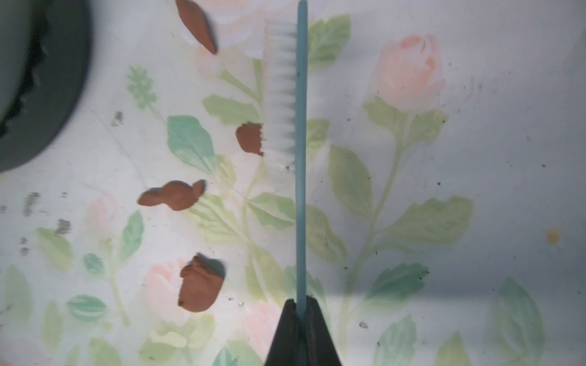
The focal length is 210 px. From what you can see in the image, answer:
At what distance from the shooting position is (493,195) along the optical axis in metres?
0.130

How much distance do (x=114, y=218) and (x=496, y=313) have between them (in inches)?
10.97

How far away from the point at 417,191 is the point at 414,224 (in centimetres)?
2.0

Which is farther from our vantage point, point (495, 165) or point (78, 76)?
point (78, 76)

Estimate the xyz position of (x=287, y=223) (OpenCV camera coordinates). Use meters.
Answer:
(-0.005, 0.024, 0.147)

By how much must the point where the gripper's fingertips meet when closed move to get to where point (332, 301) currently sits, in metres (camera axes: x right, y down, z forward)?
(0.025, 0.021, 0.046)

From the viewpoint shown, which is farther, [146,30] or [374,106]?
[146,30]

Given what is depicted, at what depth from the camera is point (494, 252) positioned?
0.422ft

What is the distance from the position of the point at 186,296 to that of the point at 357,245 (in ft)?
0.426

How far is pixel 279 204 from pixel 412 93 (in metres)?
0.116

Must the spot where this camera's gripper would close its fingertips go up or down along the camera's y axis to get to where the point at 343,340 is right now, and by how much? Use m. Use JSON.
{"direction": "down", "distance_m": 0.045}

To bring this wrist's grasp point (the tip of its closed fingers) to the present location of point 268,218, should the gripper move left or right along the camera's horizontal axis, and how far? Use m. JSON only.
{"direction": "left", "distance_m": 0.019}

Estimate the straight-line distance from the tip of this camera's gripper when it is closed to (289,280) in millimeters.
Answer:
51

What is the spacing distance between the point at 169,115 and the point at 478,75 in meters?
0.222

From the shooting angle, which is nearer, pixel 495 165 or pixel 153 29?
pixel 495 165

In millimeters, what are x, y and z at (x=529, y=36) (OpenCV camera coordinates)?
(150, -91, 131)

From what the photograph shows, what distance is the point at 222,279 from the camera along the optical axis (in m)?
0.150

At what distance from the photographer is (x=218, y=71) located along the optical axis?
160mm

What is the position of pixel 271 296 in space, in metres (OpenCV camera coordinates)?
(-0.017, 0.071, 0.147)

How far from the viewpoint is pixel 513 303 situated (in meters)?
0.126

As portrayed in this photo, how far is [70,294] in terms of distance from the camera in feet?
0.557

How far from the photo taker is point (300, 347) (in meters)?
0.073

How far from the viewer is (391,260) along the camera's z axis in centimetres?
13.7

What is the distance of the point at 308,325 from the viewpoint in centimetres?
7.7

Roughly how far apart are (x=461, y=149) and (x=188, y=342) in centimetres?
23.0
